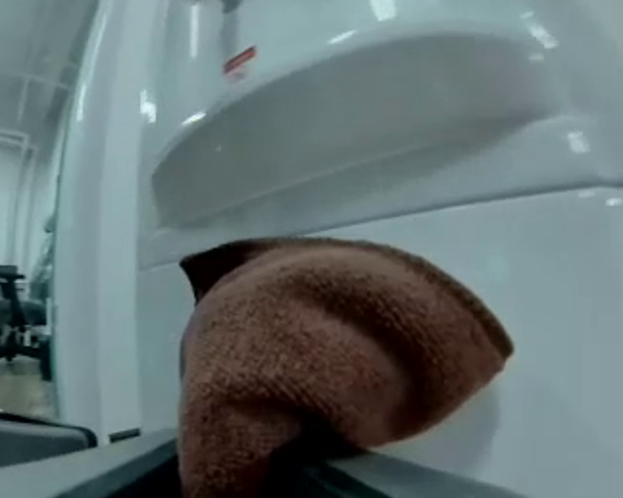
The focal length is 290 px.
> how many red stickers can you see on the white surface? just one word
one
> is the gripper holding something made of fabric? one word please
yes
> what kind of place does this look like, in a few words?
an indoor room, maybe an office or lab
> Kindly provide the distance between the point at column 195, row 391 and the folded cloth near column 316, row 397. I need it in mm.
33
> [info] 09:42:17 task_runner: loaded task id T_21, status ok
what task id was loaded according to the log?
the log says the task id loaded was T_21.
